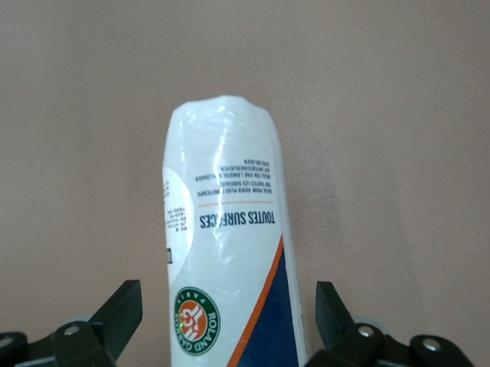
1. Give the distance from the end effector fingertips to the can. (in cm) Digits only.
5.9
